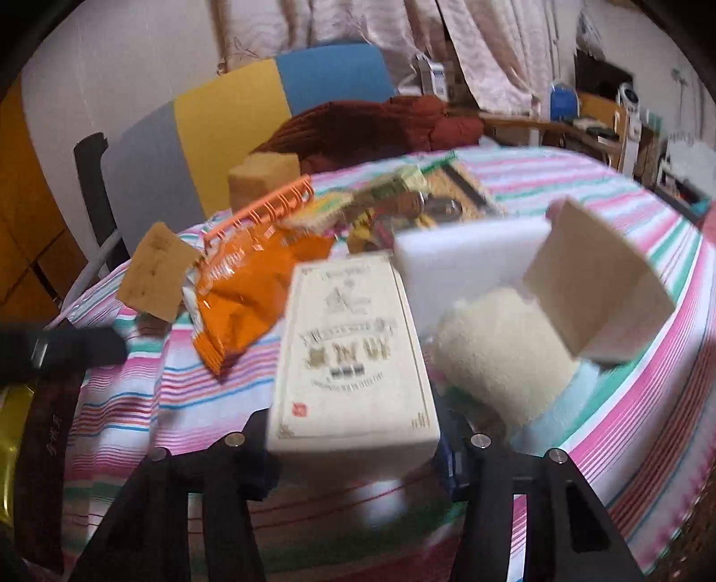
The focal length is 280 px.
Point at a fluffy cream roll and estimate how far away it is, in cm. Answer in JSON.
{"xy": [501, 349], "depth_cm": 10.0}
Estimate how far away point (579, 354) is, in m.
0.084
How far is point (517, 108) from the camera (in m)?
0.800
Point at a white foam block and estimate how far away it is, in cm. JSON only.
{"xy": [470, 255], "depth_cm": 12.1}
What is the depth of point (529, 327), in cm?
10.2
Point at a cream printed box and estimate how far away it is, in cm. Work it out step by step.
Position in the image: (354, 349)
Opposite edges: (280, 349), (425, 371)
Apparent span = √((425 - 280)² + (371 - 349)²) = 147 px
Actual span ≈ 5.2 cm
Depth = focal length × actual span / apparent span = 280 × 5.2 / 147 = 9.9 cm
